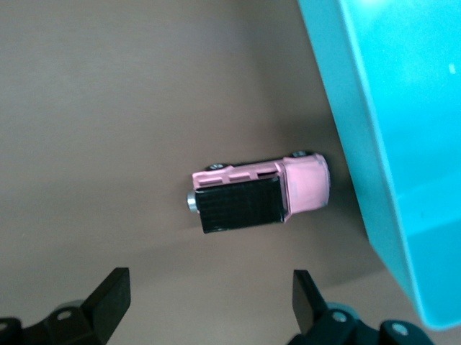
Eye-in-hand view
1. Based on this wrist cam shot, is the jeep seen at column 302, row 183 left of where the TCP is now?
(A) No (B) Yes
A
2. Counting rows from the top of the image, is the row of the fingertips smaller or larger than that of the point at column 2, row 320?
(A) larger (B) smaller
B
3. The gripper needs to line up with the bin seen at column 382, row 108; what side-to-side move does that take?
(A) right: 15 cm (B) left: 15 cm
A
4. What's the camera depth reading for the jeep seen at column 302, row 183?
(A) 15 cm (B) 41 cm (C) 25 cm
C
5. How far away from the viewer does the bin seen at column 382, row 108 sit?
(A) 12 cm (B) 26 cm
B
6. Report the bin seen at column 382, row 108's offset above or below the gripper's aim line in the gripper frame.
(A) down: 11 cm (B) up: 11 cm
B
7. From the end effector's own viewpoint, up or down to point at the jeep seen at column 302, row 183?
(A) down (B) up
B
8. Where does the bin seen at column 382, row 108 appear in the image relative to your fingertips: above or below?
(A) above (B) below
A
